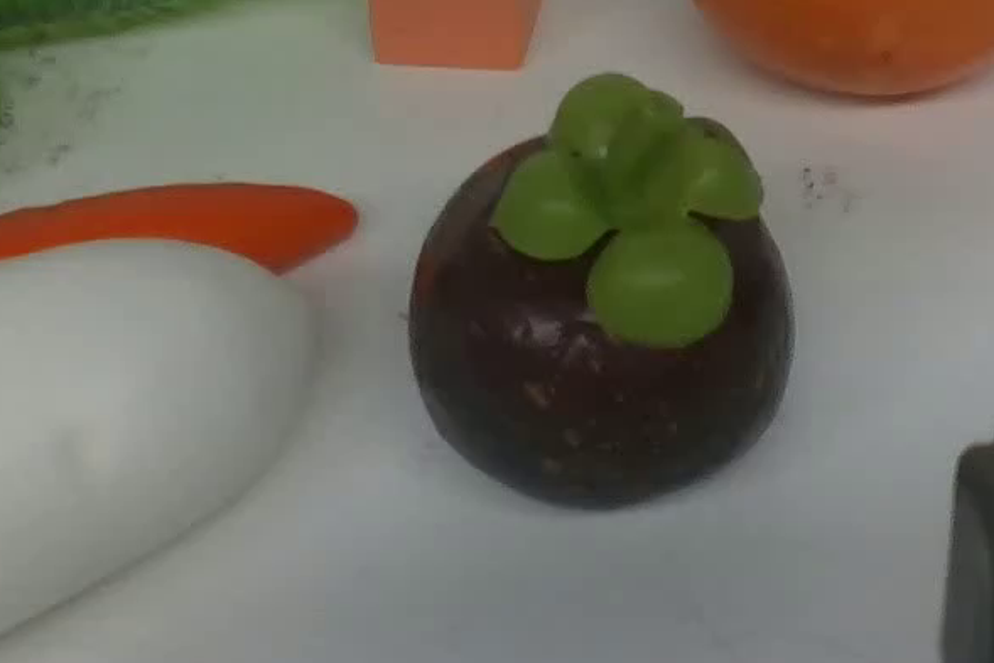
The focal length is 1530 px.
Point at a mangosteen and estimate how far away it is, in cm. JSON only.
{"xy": [598, 312], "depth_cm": 22.4}
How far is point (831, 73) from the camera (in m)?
0.312
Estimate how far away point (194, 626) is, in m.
0.245
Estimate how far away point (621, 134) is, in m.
0.233
